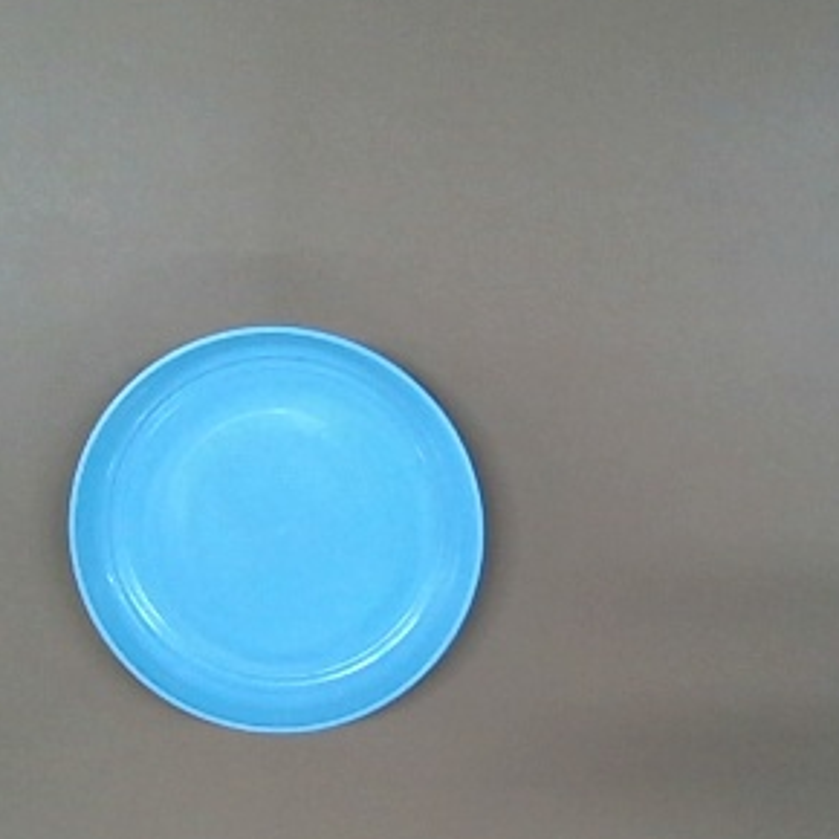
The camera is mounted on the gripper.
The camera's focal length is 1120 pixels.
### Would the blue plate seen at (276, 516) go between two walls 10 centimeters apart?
No.

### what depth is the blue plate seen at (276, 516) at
55.7 centimeters.

